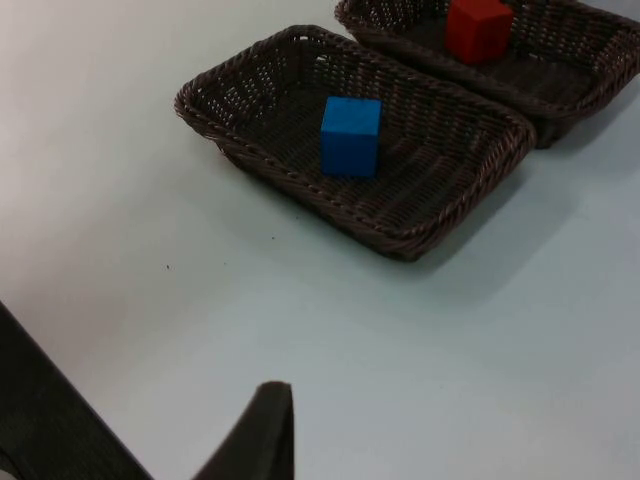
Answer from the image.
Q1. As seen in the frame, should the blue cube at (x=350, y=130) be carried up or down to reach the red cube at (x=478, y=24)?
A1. Up

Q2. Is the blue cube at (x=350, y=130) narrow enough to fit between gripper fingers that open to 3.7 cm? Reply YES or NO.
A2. NO

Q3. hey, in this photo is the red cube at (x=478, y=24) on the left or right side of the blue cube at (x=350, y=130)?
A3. Right

